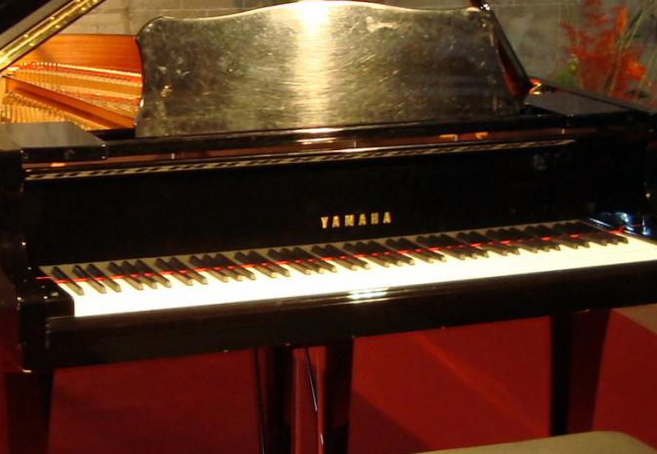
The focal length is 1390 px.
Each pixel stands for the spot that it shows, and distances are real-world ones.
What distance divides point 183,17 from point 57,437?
1299 mm

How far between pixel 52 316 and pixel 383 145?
75cm

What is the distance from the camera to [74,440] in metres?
3.51

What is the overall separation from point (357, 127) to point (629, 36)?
12.1ft

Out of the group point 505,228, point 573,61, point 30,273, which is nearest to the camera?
point 30,273

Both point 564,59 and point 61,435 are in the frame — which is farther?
point 564,59

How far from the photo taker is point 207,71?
2658 millimetres

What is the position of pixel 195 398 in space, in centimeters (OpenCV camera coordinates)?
(-36, 46, 379)

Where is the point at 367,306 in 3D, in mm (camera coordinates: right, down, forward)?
(69, 143, 2543)

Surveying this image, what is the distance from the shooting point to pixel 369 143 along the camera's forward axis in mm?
2690

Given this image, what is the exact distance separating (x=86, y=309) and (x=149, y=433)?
1251mm

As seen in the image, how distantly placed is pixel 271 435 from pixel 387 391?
96cm

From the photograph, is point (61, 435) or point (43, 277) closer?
point (43, 277)

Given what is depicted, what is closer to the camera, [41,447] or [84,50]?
[41,447]

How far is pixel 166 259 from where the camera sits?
2.58 metres

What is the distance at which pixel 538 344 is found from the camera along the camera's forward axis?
14.1 ft

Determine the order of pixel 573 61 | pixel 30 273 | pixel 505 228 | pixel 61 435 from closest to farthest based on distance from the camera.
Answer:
pixel 30 273 → pixel 505 228 → pixel 61 435 → pixel 573 61

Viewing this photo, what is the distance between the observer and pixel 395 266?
2.64 metres

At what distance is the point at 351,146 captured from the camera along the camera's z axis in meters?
2.67

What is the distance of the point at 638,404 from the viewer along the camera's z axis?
3.84 m

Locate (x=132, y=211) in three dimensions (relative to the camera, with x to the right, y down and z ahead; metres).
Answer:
(-0.36, -0.03, 2.57)

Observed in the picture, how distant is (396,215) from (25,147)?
753 millimetres

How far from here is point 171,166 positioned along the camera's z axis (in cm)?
256
